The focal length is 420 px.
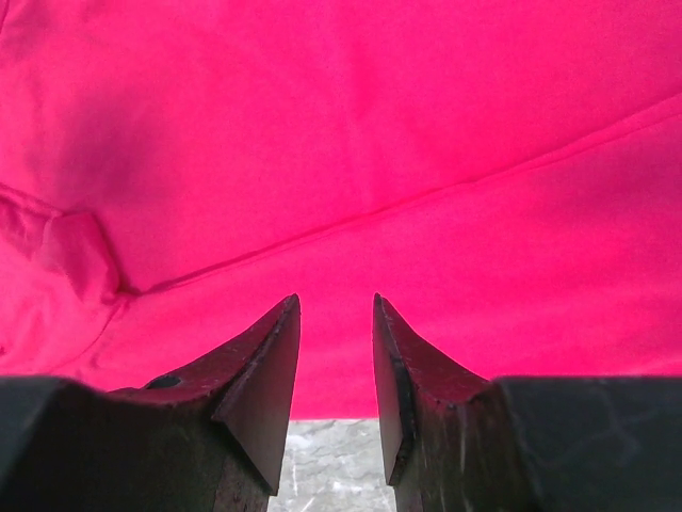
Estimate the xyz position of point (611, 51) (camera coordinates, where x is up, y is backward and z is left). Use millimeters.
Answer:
(84, -172, -109)

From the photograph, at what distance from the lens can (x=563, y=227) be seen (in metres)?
0.200

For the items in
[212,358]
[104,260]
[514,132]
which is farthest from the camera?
[104,260]

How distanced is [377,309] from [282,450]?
49 millimetres

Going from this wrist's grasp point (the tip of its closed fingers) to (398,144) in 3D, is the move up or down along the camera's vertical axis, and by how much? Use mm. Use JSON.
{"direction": "up", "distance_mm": 74}

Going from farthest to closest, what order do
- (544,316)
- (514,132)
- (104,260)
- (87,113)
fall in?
1. (104,260)
2. (87,113)
3. (544,316)
4. (514,132)

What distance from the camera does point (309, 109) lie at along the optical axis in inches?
8.69

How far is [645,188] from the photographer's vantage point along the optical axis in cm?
18.4

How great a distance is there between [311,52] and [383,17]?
0.129ft

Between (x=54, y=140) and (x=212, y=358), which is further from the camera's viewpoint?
(x=54, y=140)

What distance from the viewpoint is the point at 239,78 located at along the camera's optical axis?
0.227 metres

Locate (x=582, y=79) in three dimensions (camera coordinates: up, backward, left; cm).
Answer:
(7.5, -17.9, -10.0)

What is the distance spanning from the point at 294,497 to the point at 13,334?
283 mm

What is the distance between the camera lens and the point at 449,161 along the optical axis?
0.207m

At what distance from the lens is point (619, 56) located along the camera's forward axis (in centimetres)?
17.2

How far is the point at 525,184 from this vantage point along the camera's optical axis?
0.199 m

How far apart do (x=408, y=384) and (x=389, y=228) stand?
158 mm

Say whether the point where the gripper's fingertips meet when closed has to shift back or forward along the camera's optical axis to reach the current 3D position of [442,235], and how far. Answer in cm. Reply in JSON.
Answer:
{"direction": "forward", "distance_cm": 7.0}

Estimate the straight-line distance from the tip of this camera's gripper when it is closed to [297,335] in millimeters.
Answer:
17

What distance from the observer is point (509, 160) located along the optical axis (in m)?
0.198

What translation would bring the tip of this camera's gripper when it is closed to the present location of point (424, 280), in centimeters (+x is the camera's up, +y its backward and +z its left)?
(0.4, -8.1, -4.7)

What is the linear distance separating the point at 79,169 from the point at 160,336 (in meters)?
0.130

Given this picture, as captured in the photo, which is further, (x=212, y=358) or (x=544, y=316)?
(x=544, y=316)

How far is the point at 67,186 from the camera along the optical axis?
0.959 ft

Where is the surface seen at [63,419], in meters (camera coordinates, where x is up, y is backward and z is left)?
(-0.014, -0.035, 0.024)

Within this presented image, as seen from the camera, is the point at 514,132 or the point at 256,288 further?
the point at 256,288

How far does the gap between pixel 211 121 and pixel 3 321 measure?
0.292 m
